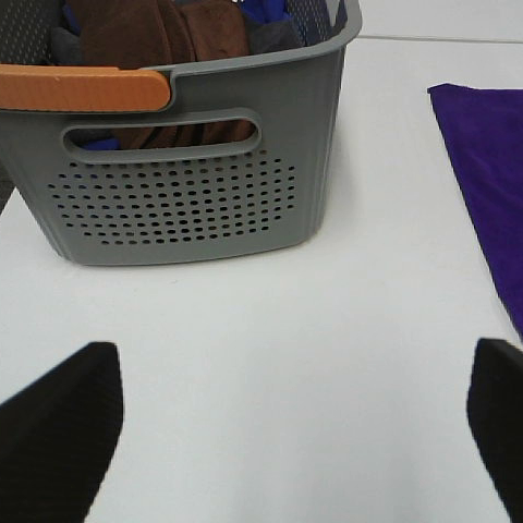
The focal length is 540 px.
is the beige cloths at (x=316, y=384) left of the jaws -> Not found.
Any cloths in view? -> Yes.
